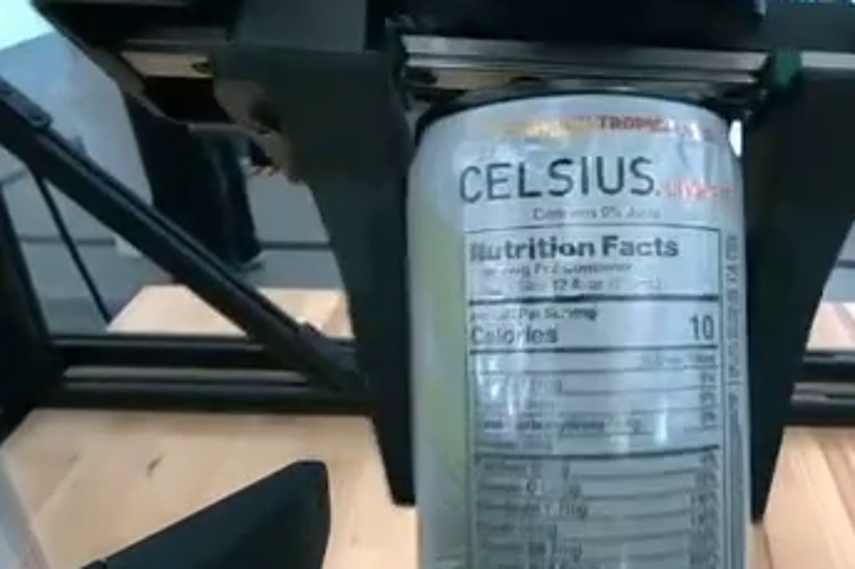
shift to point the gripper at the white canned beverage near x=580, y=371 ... 0.2 inches left, 0.5 inches up
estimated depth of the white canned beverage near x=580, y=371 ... 4.5 inches
